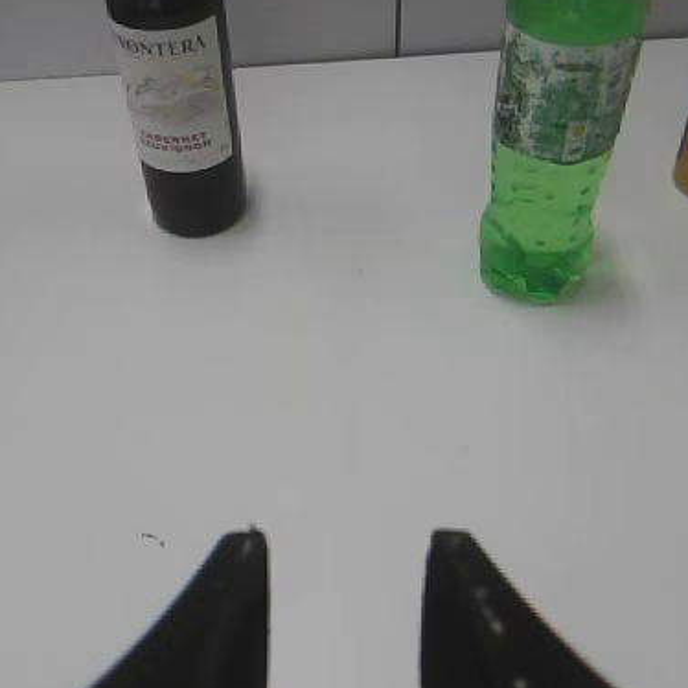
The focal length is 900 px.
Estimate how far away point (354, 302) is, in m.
0.515
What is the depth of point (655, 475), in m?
0.428
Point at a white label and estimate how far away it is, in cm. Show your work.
Pixel: (172, 68)
Edges: (165, 30), (184, 171)
Size in the image = √((184 − 165)² + (171 − 30)²) = 142 px
Actual size ≈ 8.1 cm
Depth = focal length × actual size / size in the image = 900 × 8.1 / 142 = 51.3 cm
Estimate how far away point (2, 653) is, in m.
0.369
